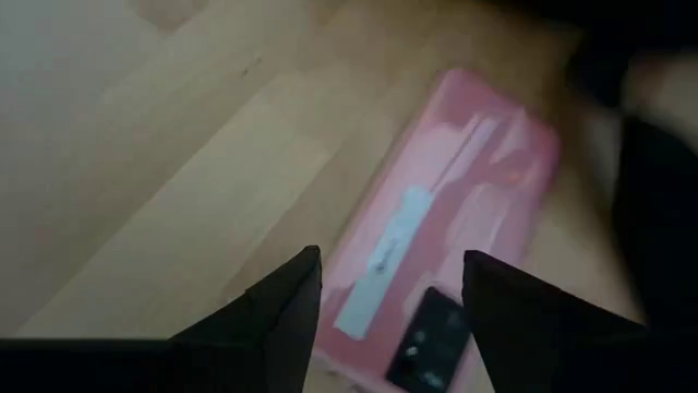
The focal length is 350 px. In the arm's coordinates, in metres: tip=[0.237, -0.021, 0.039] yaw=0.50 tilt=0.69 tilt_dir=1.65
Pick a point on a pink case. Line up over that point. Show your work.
Pink case: at (452, 202)
Spot straight below the gripper: (342, 272)
Error right in the image: about 0.055 m
Error up in the image: about 0.034 m
Image right, in the arm's axes = (cos(yaw), sin(yaw)) = (cos(0.50), sin(0.50)) = (0.878, 0.479)
Image up, in the arm's axes = (-sin(yaw), cos(yaw)) = (-0.479, 0.878)
Move = error right * image right + error up * image up = 0.055 * (0.878, 0.479) + 0.034 * (-0.479, 0.878) = (0.032, 0.056) m
Target = tip + move = (0.237, -0.021) + (0.032, 0.056) = (0.269, 0.035) m
Distance to move = sqrt(0.032^2 + 0.056^2) = 0.064 m
Lined up already (within 0.02 m)? 0.064 >= 0.02, so no
